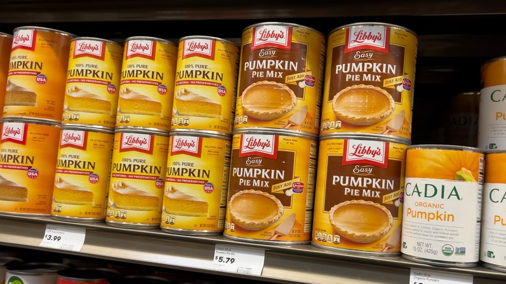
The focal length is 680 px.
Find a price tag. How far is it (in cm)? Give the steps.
Position in the image: (239, 259)
Edges: (214, 257), (263, 262)
Span in the image = √((263 - 214)² + (262 - 257)²) = 49 px
Physical span ≈ 6.0 cm
Depth = focal length · physical span / span in the image = 680 · 6.0 / 49 = 83.3 cm
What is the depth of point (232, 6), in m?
0.954
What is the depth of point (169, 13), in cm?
98.8
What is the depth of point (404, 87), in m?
0.855
